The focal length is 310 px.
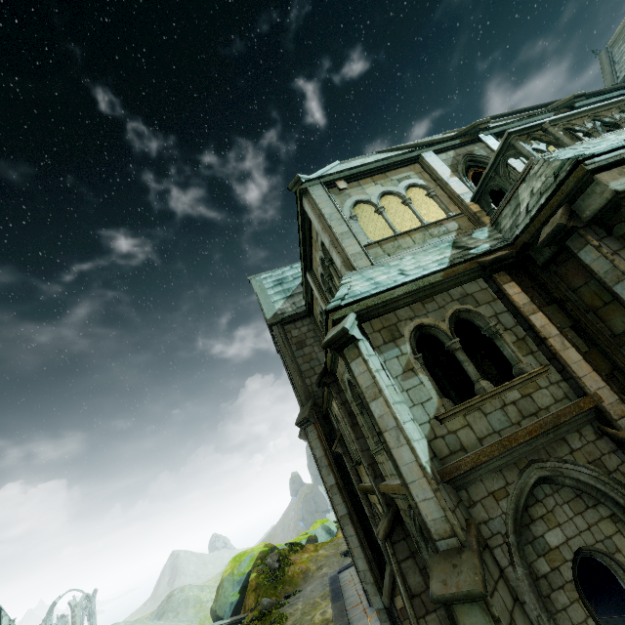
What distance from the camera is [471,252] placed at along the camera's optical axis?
7758mm

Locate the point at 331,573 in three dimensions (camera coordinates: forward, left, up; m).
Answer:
(22.59, -1.38, -18.89)

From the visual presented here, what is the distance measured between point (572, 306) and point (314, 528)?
128ft

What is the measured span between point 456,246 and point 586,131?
14.4 ft

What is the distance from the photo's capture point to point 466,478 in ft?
17.6

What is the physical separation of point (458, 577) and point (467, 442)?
80.0 inches

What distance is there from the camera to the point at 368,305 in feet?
22.3

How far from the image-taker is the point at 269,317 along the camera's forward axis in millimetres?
18500

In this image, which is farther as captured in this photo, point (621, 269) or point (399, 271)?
point (399, 271)

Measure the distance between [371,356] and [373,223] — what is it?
1841 cm

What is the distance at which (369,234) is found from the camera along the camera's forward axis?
2111 cm

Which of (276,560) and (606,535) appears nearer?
(606,535)

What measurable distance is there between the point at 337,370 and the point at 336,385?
57 centimetres

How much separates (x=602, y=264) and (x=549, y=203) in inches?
60.8

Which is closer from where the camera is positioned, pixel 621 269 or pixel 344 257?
pixel 621 269

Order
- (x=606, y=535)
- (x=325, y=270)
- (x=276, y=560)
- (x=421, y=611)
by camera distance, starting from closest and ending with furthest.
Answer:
(x=606, y=535)
(x=421, y=611)
(x=325, y=270)
(x=276, y=560)

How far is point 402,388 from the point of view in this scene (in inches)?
245

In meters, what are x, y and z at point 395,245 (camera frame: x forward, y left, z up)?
(9.41, -2.49, 2.02)

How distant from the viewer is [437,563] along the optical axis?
15.7 feet

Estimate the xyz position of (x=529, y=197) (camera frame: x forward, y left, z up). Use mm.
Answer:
(7328, -5095, 2691)

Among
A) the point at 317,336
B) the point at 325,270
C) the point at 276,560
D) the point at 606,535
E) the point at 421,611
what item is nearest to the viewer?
the point at 606,535

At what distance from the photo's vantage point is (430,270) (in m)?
7.18

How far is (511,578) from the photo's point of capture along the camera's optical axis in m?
4.77
